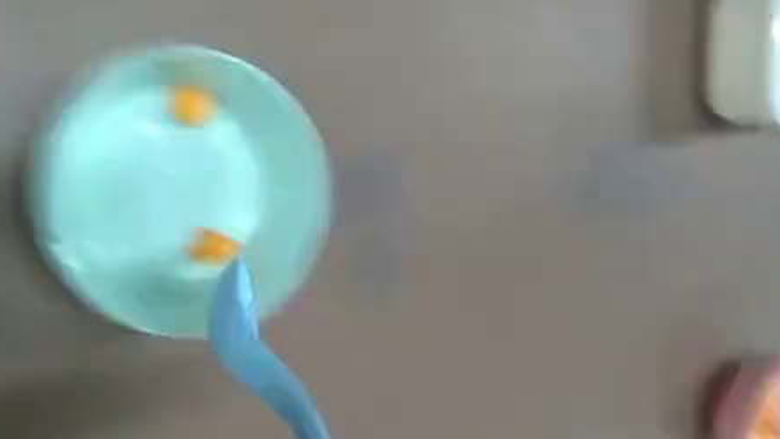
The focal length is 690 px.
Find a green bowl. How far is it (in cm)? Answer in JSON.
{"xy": [73, 204], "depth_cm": 28.3}
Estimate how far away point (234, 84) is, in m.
0.302
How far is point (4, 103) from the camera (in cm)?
27.4
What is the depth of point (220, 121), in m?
0.320
